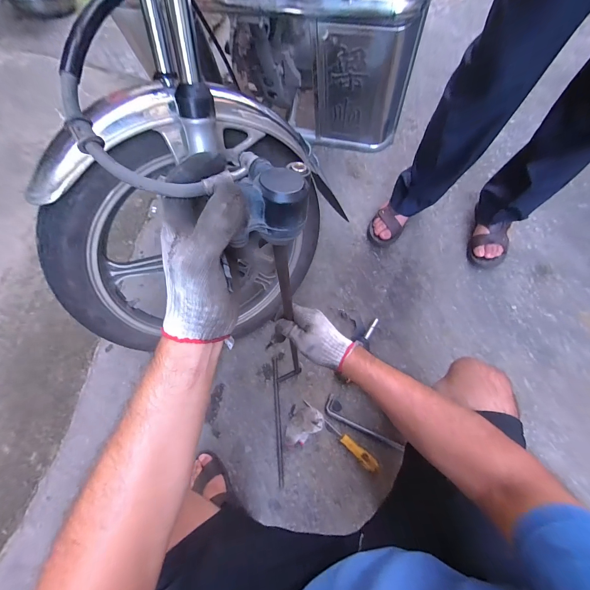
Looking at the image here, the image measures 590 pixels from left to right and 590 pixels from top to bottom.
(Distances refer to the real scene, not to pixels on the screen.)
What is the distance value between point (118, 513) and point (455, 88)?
0.853 m

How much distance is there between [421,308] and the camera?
863mm

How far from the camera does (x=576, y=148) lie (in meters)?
0.597

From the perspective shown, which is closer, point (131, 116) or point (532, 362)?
point (131, 116)

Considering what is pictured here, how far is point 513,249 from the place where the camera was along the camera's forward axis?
35.57 inches

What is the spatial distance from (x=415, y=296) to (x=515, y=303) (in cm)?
31.0

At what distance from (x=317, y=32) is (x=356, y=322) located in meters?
0.683

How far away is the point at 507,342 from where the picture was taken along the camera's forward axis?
813 millimetres

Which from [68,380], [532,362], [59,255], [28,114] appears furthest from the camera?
[28,114]

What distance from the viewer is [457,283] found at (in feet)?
2.902

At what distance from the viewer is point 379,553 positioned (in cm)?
35.4

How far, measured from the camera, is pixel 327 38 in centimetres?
51.4

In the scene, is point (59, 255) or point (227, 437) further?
point (227, 437)

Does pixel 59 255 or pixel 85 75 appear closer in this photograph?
pixel 59 255

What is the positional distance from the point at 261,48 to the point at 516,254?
0.949 meters

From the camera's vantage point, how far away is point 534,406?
29.35 inches

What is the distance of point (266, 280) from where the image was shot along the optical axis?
0.809 metres

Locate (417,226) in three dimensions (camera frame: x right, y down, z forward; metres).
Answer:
(0.440, -0.245, 0.978)

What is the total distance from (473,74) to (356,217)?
50.7cm

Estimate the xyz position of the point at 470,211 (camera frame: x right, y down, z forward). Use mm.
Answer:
(634, -299, 981)

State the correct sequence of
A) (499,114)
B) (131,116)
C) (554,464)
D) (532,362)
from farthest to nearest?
1. (532,362)
2. (554,464)
3. (499,114)
4. (131,116)

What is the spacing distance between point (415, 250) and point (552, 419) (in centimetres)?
60.7

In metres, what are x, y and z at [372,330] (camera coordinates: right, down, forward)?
(0.233, 0.107, 0.821)
